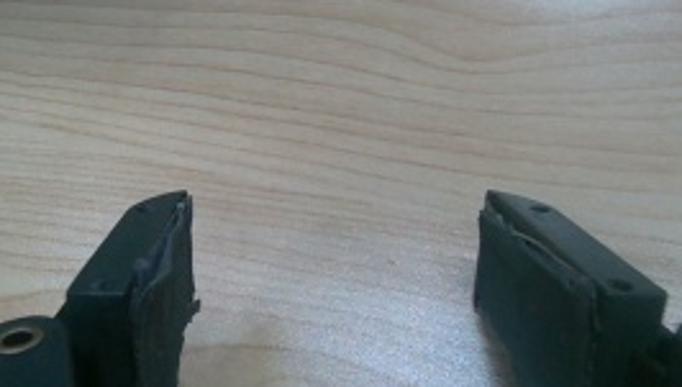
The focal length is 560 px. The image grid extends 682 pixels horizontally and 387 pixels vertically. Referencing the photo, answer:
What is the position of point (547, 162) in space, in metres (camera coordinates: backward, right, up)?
(-0.130, 0.046, 0.007)

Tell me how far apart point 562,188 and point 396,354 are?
0.052 m

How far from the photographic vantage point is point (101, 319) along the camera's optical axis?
0.212 ft

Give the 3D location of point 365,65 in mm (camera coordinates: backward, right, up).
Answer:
(-157, 6, 36)

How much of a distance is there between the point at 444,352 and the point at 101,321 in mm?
69

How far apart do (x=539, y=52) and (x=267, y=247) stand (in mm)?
86

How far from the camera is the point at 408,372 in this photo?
0.357 ft

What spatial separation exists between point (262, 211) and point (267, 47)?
0.058 meters

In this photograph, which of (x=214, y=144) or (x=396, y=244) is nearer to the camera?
(x=396, y=244)

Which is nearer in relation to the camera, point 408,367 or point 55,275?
point 408,367

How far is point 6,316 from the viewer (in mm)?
130

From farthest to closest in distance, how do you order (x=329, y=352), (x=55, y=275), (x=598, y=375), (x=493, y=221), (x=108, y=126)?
(x=108, y=126) > (x=55, y=275) > (x=329, y=352) > (x=493, y=221) > (x=598, y=375)

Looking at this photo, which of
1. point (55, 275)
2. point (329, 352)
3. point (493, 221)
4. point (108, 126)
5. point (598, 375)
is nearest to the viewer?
point (598, 375)

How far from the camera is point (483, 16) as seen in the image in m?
0.159

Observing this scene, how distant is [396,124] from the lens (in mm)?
144

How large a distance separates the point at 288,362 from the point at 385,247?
1.29 inches

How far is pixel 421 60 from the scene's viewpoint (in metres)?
0.154

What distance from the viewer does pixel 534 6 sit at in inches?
6.21

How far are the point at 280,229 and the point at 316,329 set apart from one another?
0.027 meters

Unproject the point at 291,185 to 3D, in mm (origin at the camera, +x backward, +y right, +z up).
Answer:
(-138, -13, 2)

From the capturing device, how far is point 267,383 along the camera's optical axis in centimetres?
11.1

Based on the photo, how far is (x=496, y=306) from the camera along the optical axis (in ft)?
0.329

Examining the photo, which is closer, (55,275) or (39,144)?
(55,275)
